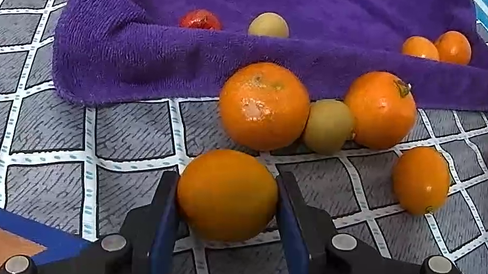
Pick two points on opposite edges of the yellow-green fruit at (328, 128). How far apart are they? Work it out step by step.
Real size ≈ 2.7 cm
Endpoints: (322, 153), (336, 100)
Size in pixels = sqrt((336 - 322)^2 + (153 - 100)^2) = 55 px
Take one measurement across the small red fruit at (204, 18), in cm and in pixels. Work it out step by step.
Real size ≈ 2.0 cm
Endpoints: (182, 17), (219, 20)
Size in pixels = sqrt((219 - 182)^2 + (20 - 17)^2) = 37 px
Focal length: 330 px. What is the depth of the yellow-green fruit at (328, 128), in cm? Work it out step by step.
Depth = focal length * real size / size in pixels = 330 * 2.7 / 55 = 16.2 cm
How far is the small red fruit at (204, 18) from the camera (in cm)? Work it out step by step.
Depth = focal length * real size / size in pixels = 330 * 2.0 / 37 = 17.8 cm
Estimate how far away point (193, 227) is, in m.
0.103
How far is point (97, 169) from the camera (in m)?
0.125
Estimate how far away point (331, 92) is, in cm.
17.3
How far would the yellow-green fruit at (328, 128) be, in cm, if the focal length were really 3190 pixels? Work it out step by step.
Depth = focal length * real size / size in pixels = 3190 * 2.7 / 55 = 156.6 cm
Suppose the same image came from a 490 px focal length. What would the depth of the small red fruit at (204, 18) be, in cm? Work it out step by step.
Depth = focal length * real size / size in pixels = 490 * 2.0 / 37 = 26.5 cm
